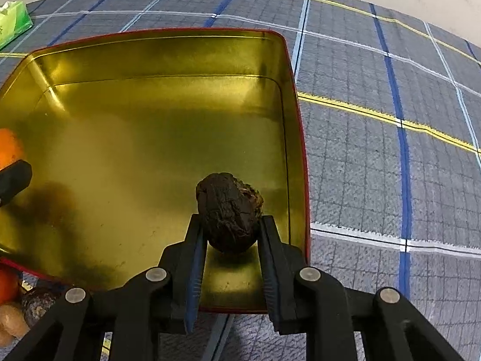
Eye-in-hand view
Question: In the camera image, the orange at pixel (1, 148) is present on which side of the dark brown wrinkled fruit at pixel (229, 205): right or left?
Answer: Left

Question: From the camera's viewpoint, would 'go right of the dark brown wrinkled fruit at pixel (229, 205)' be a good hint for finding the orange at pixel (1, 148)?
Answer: No

